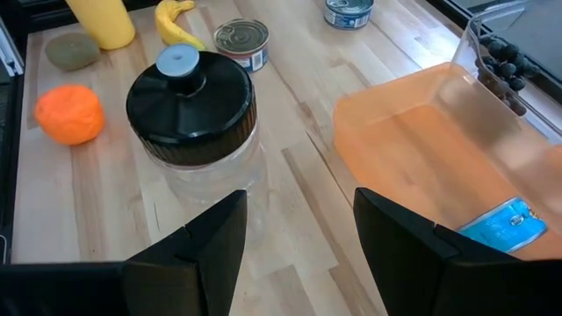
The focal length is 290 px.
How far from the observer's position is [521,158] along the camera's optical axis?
32.5 centimetres

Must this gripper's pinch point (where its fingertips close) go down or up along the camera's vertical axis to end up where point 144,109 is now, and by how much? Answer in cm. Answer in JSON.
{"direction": "up", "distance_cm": 4.0}

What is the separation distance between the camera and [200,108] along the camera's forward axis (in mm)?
136

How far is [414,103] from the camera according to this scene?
0.400 meters

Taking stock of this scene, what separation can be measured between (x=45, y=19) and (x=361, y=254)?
649 millimetres

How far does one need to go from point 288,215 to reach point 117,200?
0.665 feet

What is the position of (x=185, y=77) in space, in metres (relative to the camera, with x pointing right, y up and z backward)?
(-0.042, 0.035, -0.128)

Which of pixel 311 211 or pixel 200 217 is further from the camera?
pixel 311 211

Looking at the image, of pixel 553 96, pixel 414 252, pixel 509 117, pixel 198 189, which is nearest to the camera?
pixel 414 252

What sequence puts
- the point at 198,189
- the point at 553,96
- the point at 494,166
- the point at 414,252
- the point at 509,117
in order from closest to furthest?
1. the point at 414,252
2. the point at 198,189
3. the point at 509,117
4. the point at 494,166
5. the point at 553,96

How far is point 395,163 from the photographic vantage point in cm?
36.1

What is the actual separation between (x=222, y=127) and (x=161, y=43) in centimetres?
43.9

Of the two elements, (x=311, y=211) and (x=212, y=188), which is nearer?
(x=212, y=188)

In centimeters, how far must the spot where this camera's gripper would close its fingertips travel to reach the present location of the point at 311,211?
22.5

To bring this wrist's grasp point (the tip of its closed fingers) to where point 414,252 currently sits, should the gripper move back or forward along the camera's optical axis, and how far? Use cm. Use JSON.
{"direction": "back", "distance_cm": 3.8}

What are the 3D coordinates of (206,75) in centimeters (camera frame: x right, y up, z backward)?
(-3.6, 4.0, -14.3)

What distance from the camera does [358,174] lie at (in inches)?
13.66

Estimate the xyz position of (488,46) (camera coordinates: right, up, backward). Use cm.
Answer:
(29.9, 15.5, -40.3)

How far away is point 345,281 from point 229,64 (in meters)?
0.241

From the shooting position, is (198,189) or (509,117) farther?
(509,117)

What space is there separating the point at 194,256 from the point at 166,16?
52.8 centimetres

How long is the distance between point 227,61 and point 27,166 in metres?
0.365

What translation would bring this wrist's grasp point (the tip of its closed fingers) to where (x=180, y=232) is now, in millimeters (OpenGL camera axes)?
(-35, -1, 38)

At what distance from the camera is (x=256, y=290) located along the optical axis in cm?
28.4

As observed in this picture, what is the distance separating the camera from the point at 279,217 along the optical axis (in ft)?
1.064

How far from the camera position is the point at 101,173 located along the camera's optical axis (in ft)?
1.165

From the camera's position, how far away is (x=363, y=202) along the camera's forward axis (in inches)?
4.03
